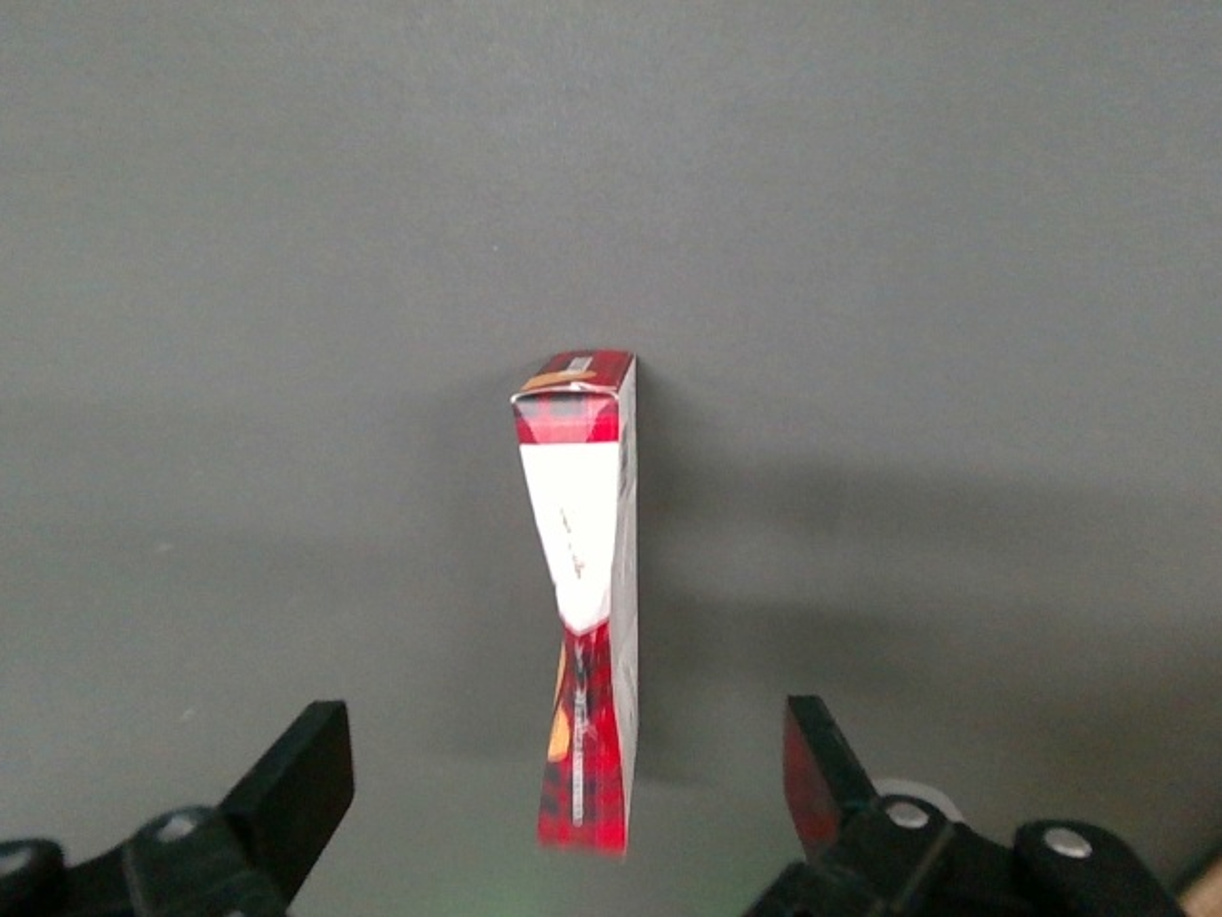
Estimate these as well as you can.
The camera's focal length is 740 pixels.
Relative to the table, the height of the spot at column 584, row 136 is 0cm.
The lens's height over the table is 36cm.
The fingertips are 22cm off the table.
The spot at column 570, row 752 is 11cm above the table.
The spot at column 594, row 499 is 12cm above the table.
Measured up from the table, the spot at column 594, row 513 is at 12cm.
